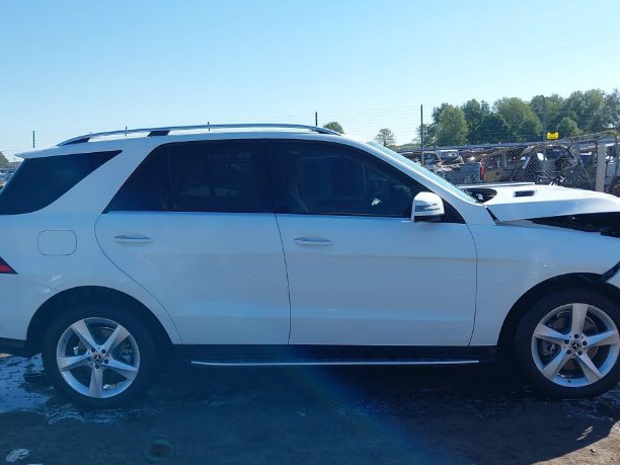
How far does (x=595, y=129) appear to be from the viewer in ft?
228

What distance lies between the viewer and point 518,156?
2419 centimetres

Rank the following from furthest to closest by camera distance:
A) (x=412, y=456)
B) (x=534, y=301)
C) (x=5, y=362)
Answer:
(x=5, y=362) → (x=534, y=301) → (x=412, y=456)

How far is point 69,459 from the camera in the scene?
4.11 meters

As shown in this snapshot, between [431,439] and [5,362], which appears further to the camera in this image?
[5,362]

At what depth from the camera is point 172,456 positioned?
13.5ft

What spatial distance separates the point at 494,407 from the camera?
4.78m

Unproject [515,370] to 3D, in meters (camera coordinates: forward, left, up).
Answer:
(5.36, -1.61, -1.09)

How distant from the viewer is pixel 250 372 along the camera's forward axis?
571 cm

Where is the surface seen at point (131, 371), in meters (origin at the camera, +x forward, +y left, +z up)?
(4.81, 1.28, -0.99)

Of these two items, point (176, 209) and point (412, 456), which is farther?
point (176, 209)

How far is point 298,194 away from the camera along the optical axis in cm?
485

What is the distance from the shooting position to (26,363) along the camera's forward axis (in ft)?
20.1

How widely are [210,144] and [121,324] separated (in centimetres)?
144

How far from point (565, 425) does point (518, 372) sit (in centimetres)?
66

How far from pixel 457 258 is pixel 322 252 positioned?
0.92m

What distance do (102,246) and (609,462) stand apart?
3530 millimetres

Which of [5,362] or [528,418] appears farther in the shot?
[5,362]

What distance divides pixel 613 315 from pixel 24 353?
4.18 m

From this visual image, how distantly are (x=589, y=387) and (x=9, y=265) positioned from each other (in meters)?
4.19

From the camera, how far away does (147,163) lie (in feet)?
16.2

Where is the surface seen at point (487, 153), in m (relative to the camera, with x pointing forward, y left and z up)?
(25.83, -6.63, 2.94)

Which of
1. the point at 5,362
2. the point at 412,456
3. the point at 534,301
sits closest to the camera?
the point at 412,456
